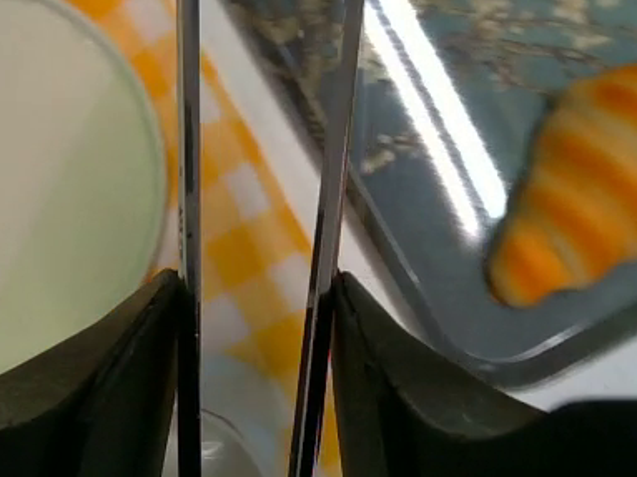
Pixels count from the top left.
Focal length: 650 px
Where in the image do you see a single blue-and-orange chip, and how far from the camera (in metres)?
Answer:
The camera can't see the single blue-and-orange chip from here.
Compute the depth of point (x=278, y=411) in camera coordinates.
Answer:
0.326 m
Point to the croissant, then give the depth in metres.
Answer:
(x=617, y=178), 0.277 m
